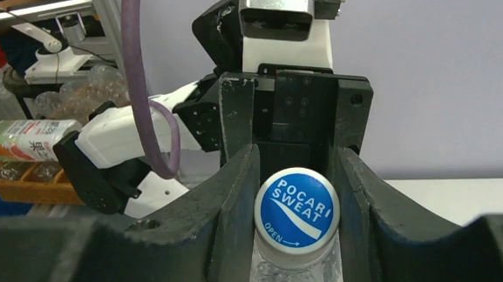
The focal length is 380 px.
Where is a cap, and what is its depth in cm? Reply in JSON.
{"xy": [295, 206], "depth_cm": 12.5}
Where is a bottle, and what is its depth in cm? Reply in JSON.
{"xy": [311, 257], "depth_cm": 12.3}
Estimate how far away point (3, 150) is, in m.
0.815
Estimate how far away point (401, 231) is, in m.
0.069
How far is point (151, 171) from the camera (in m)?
0.526
